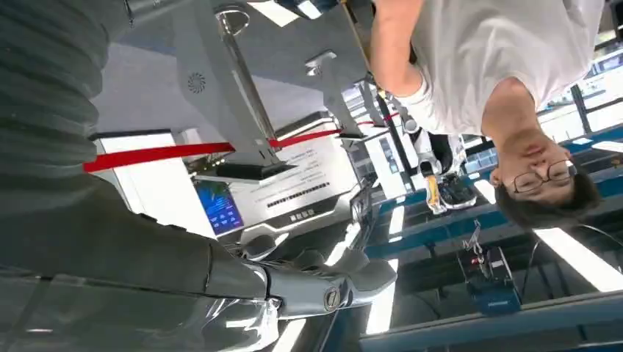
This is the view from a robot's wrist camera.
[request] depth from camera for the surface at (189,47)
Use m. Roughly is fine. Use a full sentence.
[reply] The estimated depth of the surface at (189,47) from the camera is 1.4 m.
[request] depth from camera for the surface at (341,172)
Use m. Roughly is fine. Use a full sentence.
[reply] The estimated depth of the surface at (341,172) from the camera is 7.7 m.
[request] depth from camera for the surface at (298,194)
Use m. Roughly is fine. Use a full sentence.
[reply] The estimated depth of the surface at (298,194) from the camera is 7.9 m.
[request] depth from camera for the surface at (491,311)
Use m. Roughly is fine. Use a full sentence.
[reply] The estimated depth of the surface at (491,311) from the camera is 2.1 m.
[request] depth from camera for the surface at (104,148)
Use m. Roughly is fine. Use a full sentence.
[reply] The estimated depth of the surface at (104,148) from the camera is 3.1 m.
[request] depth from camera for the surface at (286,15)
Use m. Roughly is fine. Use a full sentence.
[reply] The estimated depth of the surface at (286,15) from the camera is 0.6 m.
